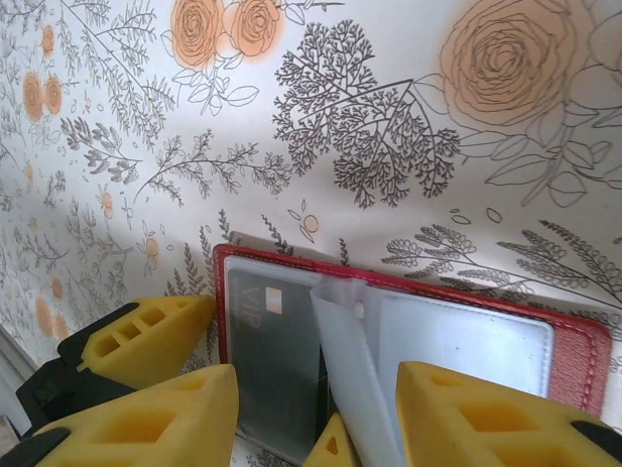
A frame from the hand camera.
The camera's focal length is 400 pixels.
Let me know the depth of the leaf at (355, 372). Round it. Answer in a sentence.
The depth of the leaf at (355, 372) is 15 cm.
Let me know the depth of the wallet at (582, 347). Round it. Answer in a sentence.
The depth of the wallet at (582, 347) is 11 cm.
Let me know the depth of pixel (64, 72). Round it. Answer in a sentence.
The depth of pixel (64, 72) is 28 cm.
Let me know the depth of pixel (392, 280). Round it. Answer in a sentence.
The depth of pixel (392, 280) is 14 cm.
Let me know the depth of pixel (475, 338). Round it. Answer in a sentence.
The depth of pixel (475, 338) is 13 cm.
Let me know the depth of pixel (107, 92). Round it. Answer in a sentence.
The depth of pixel (107, 92) is 25 cm.
